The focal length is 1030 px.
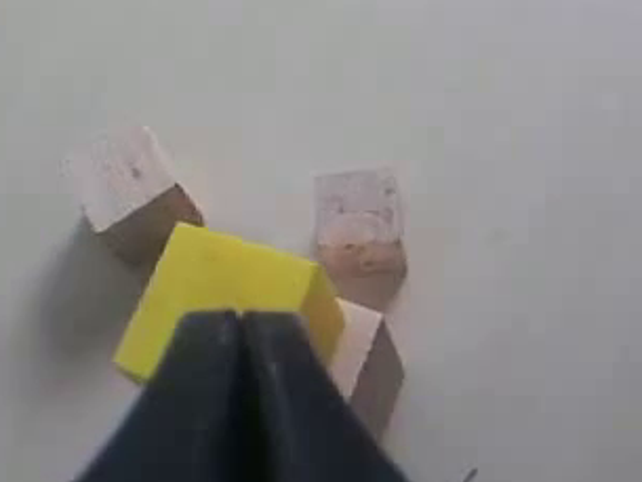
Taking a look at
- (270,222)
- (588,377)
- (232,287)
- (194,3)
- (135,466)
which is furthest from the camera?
(194,3)

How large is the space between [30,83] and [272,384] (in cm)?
55.2

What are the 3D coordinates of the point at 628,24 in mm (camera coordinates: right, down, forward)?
(162, -115, 553)

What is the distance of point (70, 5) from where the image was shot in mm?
630

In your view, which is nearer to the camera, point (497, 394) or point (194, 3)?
point (497, 394)

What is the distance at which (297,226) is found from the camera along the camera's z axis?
21.41 inches

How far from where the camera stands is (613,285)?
50.4 cm

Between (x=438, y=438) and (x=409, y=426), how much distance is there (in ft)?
0.046

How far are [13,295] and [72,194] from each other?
0.064 m

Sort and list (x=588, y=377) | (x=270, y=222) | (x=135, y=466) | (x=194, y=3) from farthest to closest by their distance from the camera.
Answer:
(x=194, y=3) > (x=270, y=222) > (x=588, y=377) > (x=135, y=466)

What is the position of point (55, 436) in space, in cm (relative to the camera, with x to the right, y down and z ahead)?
(-13.3, 9.7, 52.5)

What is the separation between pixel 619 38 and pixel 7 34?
363 mm

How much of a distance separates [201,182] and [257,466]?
1.559 feet

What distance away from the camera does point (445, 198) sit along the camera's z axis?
53.5 cm

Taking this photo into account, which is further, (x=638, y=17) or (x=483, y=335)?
(x=638, y=17)

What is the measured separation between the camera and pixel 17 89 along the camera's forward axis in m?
0.612

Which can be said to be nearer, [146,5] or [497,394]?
[497,394]

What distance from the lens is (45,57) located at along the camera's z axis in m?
0.618

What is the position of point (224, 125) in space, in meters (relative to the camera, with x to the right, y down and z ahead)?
(-0.054, -0.064, 0.575)

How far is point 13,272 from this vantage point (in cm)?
56.5

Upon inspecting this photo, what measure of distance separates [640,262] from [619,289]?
17 mm

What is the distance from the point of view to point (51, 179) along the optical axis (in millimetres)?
583

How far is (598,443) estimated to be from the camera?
1.573 feet
